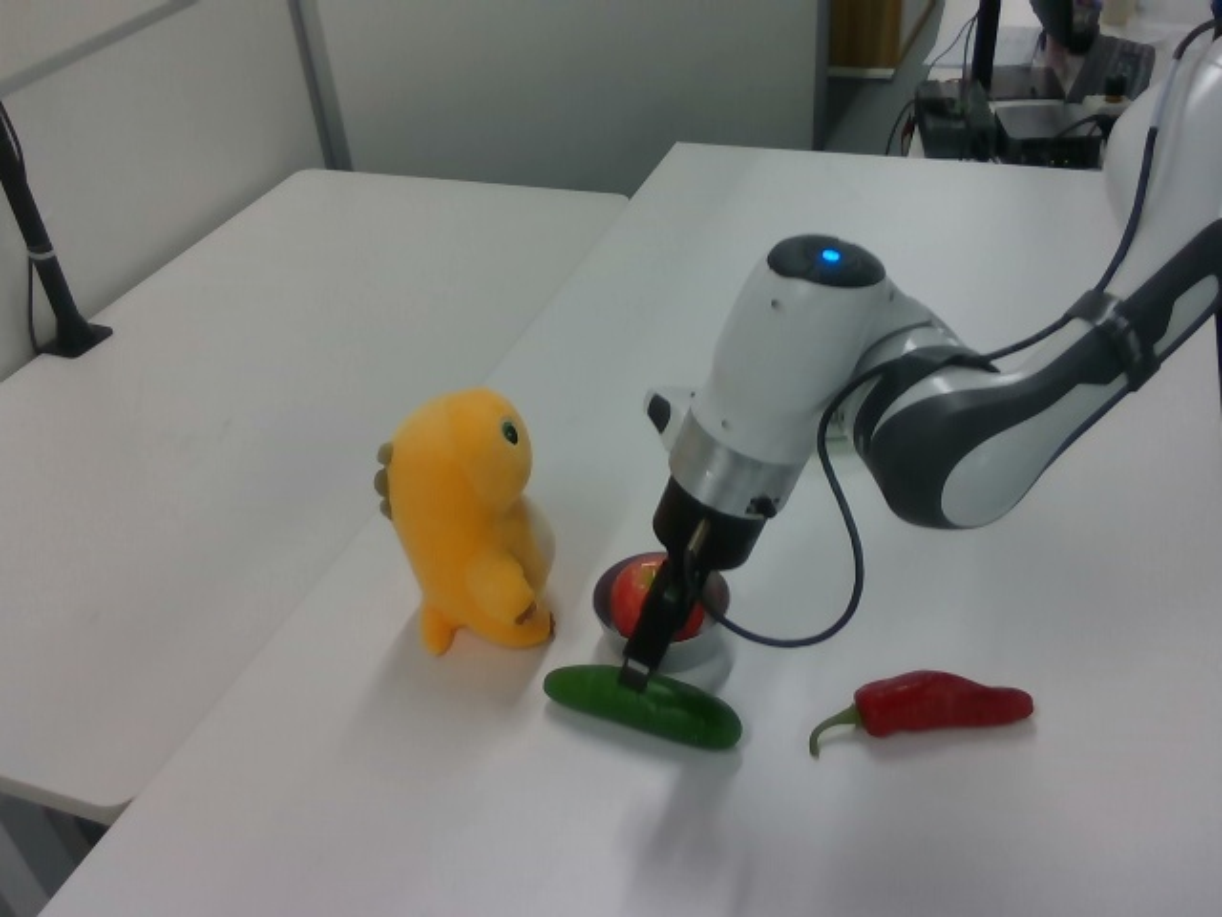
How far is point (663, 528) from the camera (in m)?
0.803
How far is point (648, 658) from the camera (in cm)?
80.5
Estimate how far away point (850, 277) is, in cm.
69.5
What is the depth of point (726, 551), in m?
0.790
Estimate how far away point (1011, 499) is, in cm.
69.6
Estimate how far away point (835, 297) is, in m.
0.683
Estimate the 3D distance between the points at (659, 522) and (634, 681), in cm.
12.0
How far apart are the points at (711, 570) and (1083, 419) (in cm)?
25.7
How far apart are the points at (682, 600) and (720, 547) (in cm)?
5.1
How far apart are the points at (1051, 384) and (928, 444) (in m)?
0.078
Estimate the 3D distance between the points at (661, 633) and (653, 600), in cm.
2.4
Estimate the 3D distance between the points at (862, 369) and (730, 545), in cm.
14.7
